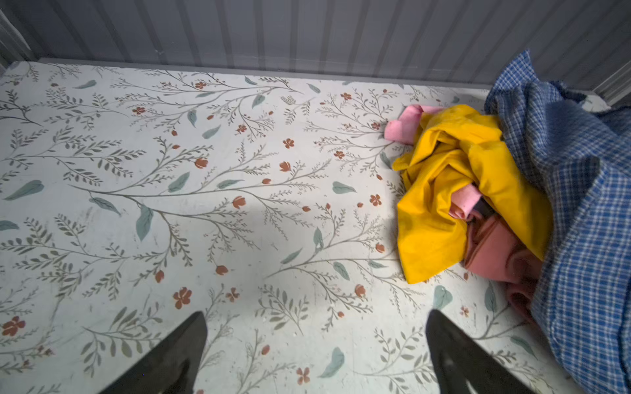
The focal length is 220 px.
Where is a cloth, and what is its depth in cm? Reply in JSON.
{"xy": [570, 146], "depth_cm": 20.1}
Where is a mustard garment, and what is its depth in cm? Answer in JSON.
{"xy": [458, 155], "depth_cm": 25.0}
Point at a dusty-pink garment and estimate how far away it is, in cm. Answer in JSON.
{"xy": [465, 197], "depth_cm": 24.9}
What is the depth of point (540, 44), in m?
0.439
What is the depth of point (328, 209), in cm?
27.4
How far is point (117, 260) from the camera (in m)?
0.217
